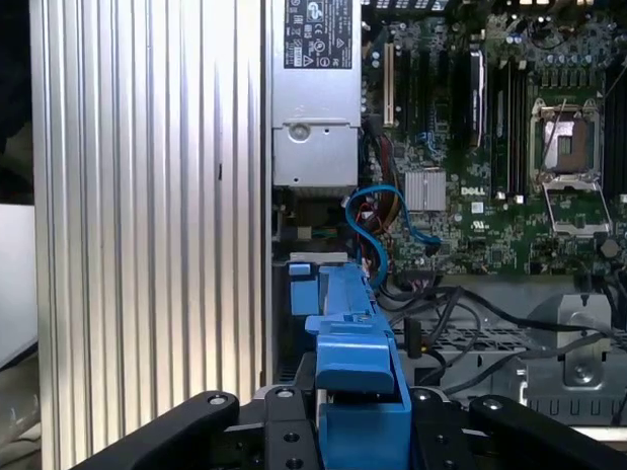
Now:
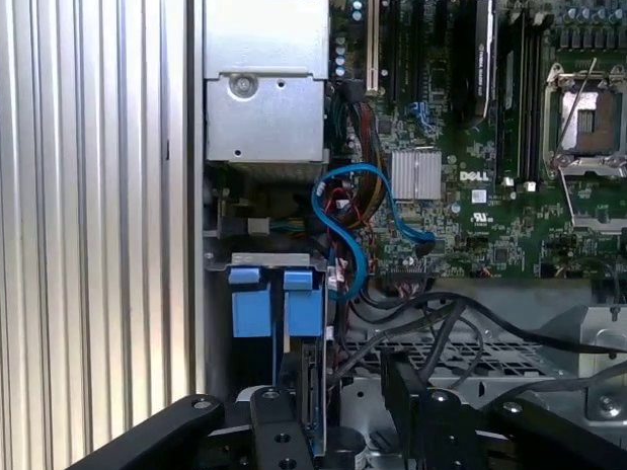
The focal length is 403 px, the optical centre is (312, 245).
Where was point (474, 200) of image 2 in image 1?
[473, 210]
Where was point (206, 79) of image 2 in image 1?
[273, 128]
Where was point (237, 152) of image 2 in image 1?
[295, 179]
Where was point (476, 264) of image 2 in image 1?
[476, 263]
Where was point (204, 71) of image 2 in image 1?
[272, 122]
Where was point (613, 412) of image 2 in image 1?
[585, 379]
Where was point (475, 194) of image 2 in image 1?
[474, 206]
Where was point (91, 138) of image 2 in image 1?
[159, 163]
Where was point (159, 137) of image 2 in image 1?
[214, 161]
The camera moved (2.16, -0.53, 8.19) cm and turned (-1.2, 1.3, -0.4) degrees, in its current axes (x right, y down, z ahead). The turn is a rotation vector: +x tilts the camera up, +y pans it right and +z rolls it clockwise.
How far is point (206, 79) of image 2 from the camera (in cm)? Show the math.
In image 1: (273, 128)
Lens distortion: small
Without the rotation = (273, 128) rotated by (1.2, -1.3, 0.4) degrees = (264, 118)
Disparity in x = 264 - 206 = 58 px
Pixels from centre = 264 - 312 = -48 px
Depth = (focal length * move right - pixels from centre * move ahead) / disparity = (403 * 2.16 - (-48) * 8.19) / 58 = (870.48 - (-393.12)) / 58 = 1263.6 / 58 = 21.8 cm
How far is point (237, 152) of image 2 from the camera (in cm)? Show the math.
In image 1: (295, 179)
Lens distortion: small
Without the rotation = (295, 179) rotated by (1.2, -1.3, 0.4) degrees = (286, 170)
Disparity in x = 286 - 237 = 49 px
Pixels from centre = 286 - 312 = -26 px
Depth = (focal length * move right - pixels from centre * move ahead) / disparity = (403 * 2.16 - (-26) * 8.19) / 49 = (870.48 - (-212.94)) / 49 = 1083.42 / 49 = 22.1 cm
